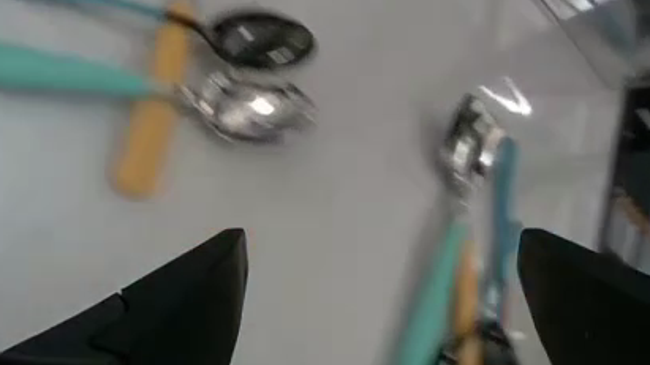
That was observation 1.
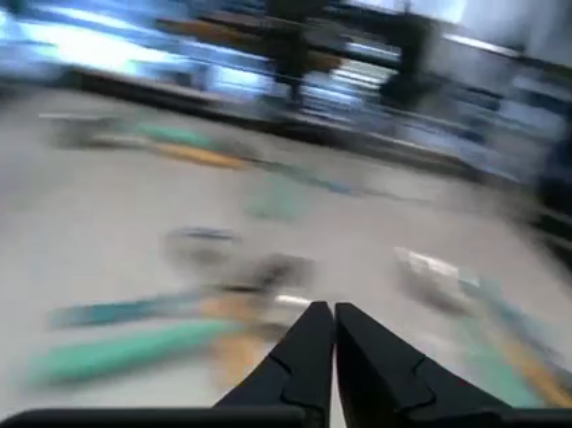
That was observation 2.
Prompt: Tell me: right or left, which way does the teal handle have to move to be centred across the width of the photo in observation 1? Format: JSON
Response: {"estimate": "left"}

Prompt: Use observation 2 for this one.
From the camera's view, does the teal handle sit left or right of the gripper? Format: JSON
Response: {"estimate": "left"}

